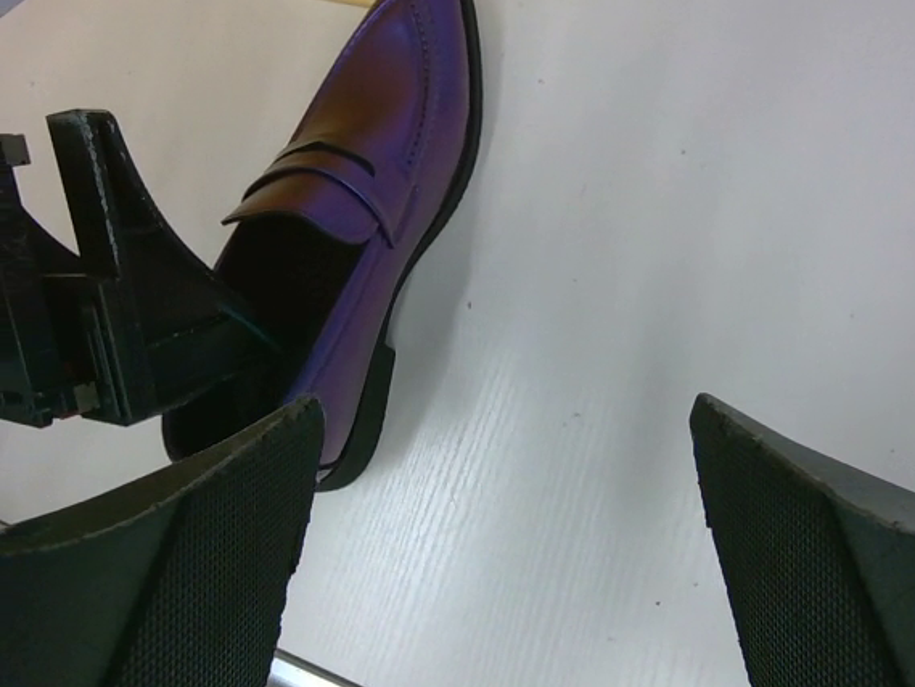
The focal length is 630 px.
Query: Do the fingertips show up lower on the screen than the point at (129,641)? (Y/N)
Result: N
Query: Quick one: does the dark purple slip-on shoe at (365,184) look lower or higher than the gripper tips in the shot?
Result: higher
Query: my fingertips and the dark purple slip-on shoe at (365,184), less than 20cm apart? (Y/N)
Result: Y
